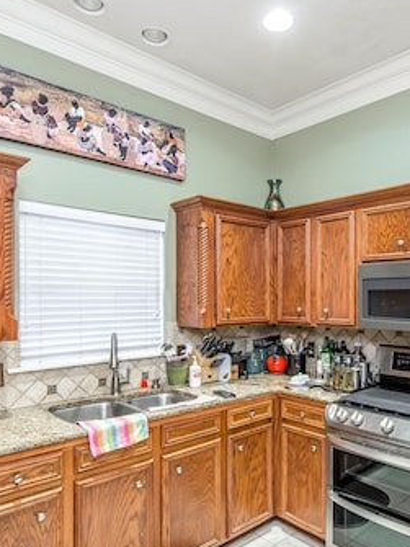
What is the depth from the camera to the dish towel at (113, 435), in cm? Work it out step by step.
Edge pixels: (87, 439), (149, 430)
True span across the view ≈ 31.5 cm
Apparent span = sqrt((149 - 87)^2 + (439 - 430)^2) = 63 px
Focal length ≈ 430 px
Distance from the camera = focal length * true span / apparent span = 430 * 31.5 / 63 = 215.0 cm
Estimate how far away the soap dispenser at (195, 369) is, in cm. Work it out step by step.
Edge pixels: (195, 354), (195, 388)
True span across the view ≈ 24.7 cm
Apparent span = 388 - 354 = 34 px
Distance from the camera = focal length * true span / apparent span = 430 * 24.7 / 34 = 312.4 cm
